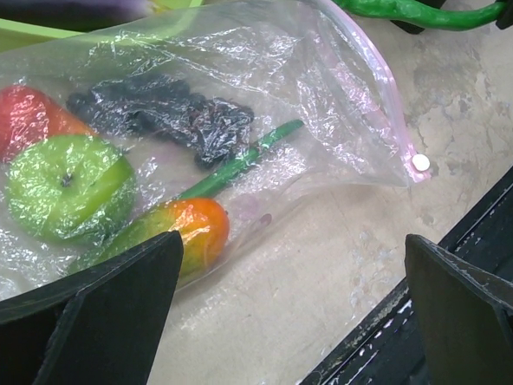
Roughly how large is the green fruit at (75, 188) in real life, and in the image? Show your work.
Real size ≈ 7.9 cm
Opposite edges: (6, 188), (134, 188)
Size in pixels = 134 - 6 = 128 px
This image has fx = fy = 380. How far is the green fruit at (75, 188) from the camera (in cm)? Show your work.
Depth = focal length * real size / size in pixels = 380 * 7.9 / 128 = 23.5 cm
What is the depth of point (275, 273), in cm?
31.6
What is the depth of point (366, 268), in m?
0.34
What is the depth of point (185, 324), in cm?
27.9
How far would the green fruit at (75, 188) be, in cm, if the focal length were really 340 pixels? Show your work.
Depth = focal length * real size / size in pixels = 340 * 7.9 / 128 = 21.0 cm
